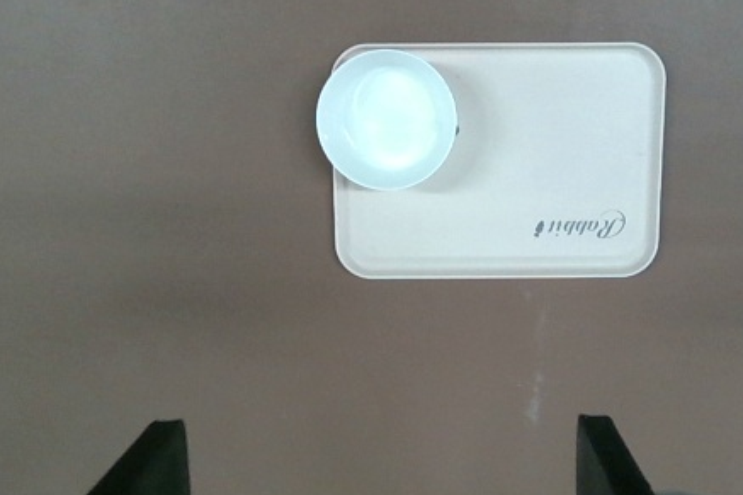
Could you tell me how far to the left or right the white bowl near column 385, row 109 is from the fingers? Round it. 3 cm to the left
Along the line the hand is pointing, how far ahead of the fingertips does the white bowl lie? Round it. 44 cm
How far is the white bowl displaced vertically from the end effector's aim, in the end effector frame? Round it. 9 cm up
